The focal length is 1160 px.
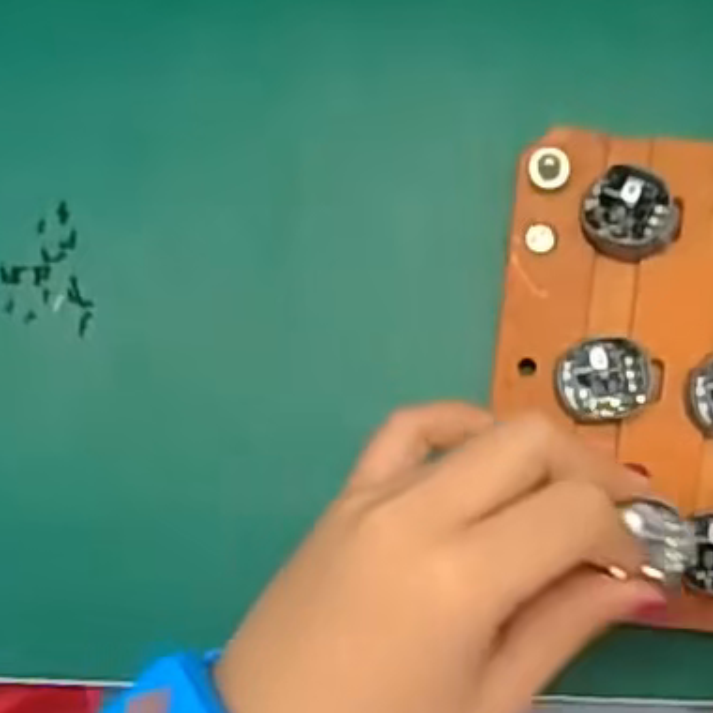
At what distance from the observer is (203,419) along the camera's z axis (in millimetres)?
393

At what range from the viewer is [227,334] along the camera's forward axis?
399 mm

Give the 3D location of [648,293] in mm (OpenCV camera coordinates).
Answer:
(90, -20, 357)

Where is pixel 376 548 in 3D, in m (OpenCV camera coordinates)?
(0.004, 0.044, 0.262)

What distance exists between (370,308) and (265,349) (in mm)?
38

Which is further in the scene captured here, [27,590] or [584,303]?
[27,590]

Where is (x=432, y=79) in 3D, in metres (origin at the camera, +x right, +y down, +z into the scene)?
(0.027, -0.093, 0.406)

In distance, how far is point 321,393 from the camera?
0.394 m

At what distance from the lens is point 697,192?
357 millimetres

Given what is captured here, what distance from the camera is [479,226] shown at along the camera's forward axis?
1.306ft

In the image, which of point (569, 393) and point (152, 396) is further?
point (152, 396)

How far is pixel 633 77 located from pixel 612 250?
71mm

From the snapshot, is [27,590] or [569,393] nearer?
[569,393]

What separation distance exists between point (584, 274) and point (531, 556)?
12.6cm

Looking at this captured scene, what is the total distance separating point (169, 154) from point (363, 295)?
0.263 feet

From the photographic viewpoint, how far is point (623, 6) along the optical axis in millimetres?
393

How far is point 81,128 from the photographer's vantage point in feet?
1.372

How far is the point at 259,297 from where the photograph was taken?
0.402 metres

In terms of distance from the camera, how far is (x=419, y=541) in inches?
10.22

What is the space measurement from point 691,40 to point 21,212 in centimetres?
22.8

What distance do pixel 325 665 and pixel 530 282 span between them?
0.495 feet
